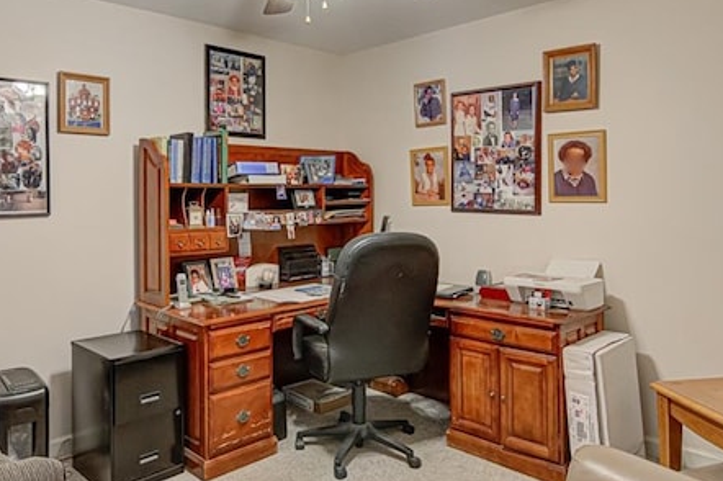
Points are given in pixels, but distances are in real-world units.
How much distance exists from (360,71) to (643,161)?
2.12m

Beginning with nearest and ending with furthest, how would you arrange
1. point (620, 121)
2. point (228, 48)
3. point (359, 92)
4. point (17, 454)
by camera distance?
point (17, 454) < point (620, 121) < point (228, 48) < point (359, 92)

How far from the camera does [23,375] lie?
2.73 metres

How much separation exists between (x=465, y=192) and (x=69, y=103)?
2354 millimetres

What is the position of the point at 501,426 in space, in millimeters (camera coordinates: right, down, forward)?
(698, 931, 3007)

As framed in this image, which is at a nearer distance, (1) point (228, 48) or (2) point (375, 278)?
(2) point (375, 278)

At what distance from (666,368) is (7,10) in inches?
146

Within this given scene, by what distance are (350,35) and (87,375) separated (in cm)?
263

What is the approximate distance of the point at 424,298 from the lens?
2.98 metres

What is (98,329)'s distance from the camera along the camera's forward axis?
319cm

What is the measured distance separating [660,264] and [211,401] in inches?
91.3

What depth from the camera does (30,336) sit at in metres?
2.93

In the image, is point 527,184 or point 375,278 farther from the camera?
point 527,184

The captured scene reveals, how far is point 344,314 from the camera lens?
2.81 meters

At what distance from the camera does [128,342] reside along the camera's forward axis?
2.93m

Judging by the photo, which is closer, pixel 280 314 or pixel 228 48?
pixel 280 314

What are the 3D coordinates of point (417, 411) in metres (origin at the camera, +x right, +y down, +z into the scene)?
(0.35, 1.08, 3.76)

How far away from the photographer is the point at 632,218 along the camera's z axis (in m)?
3.10

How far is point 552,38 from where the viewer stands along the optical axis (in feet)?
11.0

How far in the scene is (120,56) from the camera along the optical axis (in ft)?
10.6

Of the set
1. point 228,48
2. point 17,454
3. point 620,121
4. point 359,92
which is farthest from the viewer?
point 359,92

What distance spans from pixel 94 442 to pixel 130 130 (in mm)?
1671

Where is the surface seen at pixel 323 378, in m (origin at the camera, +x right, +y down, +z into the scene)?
(-0.19, 0.67, 2.88)
